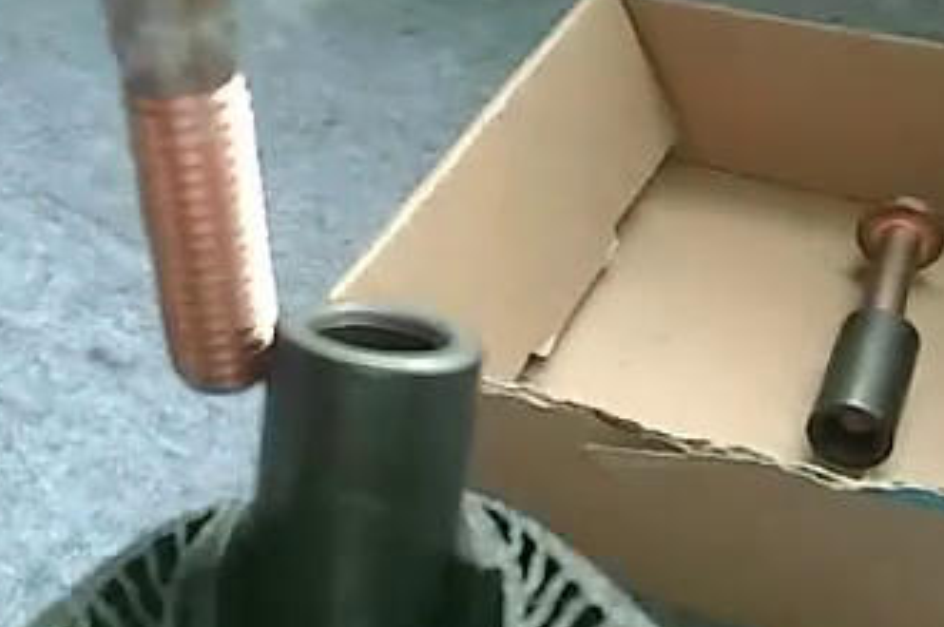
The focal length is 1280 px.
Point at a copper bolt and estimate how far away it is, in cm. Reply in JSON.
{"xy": [899, 237], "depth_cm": 31.0}
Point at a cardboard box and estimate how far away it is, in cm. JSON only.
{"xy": [640, 218], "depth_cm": 34.5}
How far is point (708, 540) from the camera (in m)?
0.230
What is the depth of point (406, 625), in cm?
10.9
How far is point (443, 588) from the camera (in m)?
0.111
